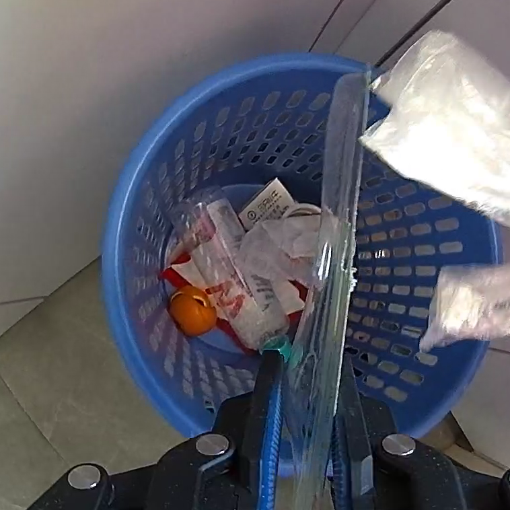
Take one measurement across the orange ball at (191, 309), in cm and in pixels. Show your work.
Real size ≈ 5.3 cm
Edges: (178, 290), (208, 332)
Apparent size = √((208 - 178)² + (332 - 290)²) = 52 px
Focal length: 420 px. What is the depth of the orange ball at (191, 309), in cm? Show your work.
Distance from the camera = focal length × real size / apparent size = 420 × 5.3 / 52 = 42.8 cm
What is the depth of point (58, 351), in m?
0.569
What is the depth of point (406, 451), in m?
0.076
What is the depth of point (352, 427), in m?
0.086
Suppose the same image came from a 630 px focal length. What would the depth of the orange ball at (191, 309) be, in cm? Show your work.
Distance from the camera = focal length × real size / apparent size = 630 × 5.3 / 52 = 64.2 cm
